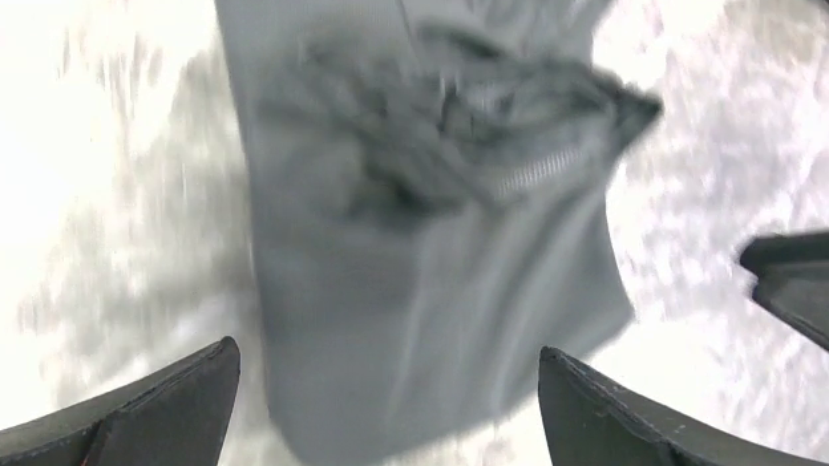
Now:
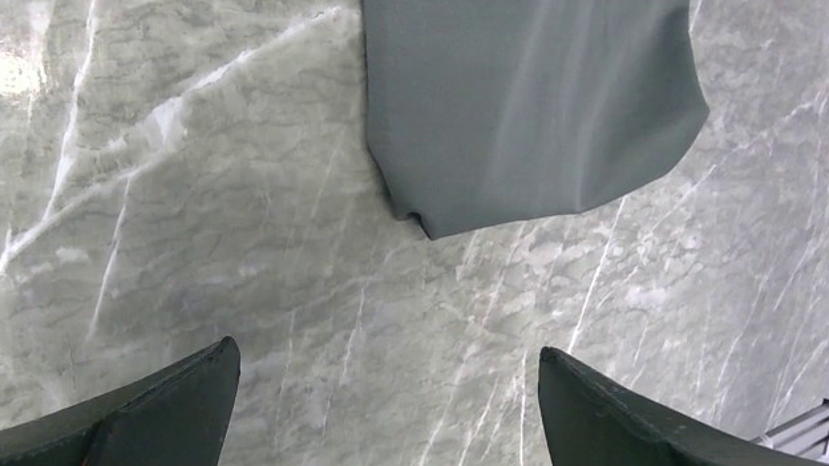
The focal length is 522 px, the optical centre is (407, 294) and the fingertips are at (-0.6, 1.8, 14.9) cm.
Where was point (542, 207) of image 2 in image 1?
[455, 421]
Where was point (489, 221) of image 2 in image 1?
[398, 445]
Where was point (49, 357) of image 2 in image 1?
out of view
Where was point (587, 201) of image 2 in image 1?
[509, 399]
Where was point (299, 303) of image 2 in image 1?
out of view
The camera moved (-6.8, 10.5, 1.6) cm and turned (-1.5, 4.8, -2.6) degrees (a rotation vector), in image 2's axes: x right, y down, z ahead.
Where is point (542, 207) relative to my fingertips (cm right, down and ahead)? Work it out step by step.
Same point in image 1: (455, 421)
Lens distortion: small
Corrected for the turn = (455, 421) rotated by (1.5, -4.8, 2.6) degrees = (406, 407)
Parallax in y = 407 - 207 = 200 px
Pixels from centre = 407 - 294 = 113 px
Depth = (focal length * move down - pixels from centre * move ahead) / parallax = (522 * 10.5 - 113 * 1.6) / 200 = (5481 - 180.8) / 200 = 5300.2 / 200 = 26.5 cm
Right of the camera = (x - centre x) * depth / focal length = (542 - 407) * 26.5 / 522 = 6.9 cm
Down from the camera = (y - centre y) * depth / focal length = (207 - 294) * 26.5 / 522 = -4.4 cm
Offset = (right, down, depth) - fingertips = (6.9, -4.4, 26.5) - (-0.6, 1.8, 14.9) = (7.5, -6.2, 11.6) cm
Between the fingers? no
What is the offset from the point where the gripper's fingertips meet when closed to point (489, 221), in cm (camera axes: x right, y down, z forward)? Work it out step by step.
Same point in image 1: (398, 445)
Lens distortion: small
Corrected for the turn = (398, 445) rotated by (1.5, -4.8, 2.6) degrees = (348, 430)
Parallax in y = 430 - 221 = 209 px
Pixels from centre = 430 - 294 = 136 px
Depth = (focal length * move down - pixels from centre * move ahead) / parallax = (522 * 10.5 - 136 * 1.6) / 209 = (5481 - 217.6) / 209 = 5263.4 / 209 = 25.2 cm
Right of the camera = (x - centre x) * depth / focal length = (489 - 407) * 25.2 / 522 = 4.0 cm
Down from the camera = (y - centre y) * depth / focal length = (221 - 294) * 25.2 / 522 = -3.5 cm
Offset = (right, down, depth) - fingertips = (4.0, -3.5, 25.2) - (-0.6, 1.8, 14.9) = (4.6, -5.3, 10.3) cm
Between the fingers? no
